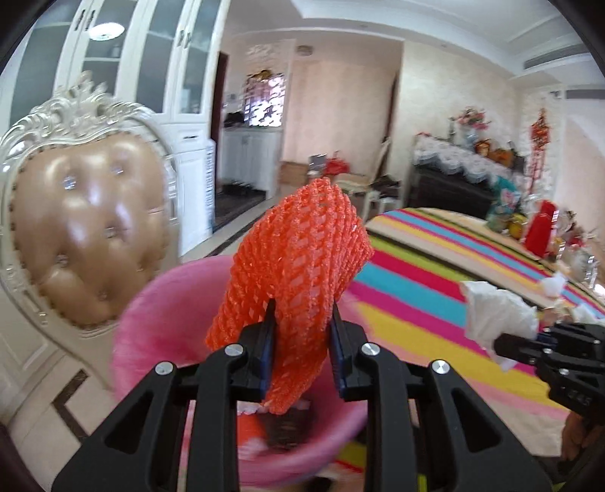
the spot at (322, 437) camera distance	0.12 m.
true distance the spot at (211, 237) to the spot at (278, 50)	2.83 m.
proximity winner the spot at (299, 50) vs the spot at (311, 160)	The spot at (299, 50).
the spot at (278, 50) vs the spot at (336, 141) nearer camera	The spot at (278, 50).
